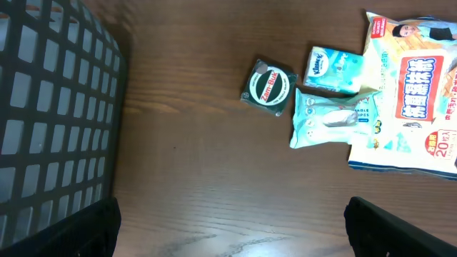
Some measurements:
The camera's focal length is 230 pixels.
What's the forward offset of the round label near 268,84 from the fingertips along the tool axis in meters? Digits only.
Answer:
0.250
On which side, left or right, of the fingers is the round label near 268,84?
Answer:
right
